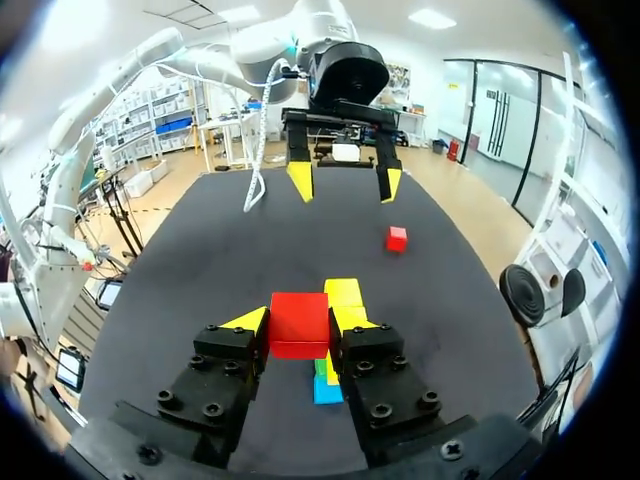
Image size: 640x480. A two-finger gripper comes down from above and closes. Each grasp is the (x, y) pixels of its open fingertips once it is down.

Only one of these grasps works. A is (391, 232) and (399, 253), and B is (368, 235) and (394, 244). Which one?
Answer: A

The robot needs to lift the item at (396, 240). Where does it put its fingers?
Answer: [[380, 240], [409, 244]]

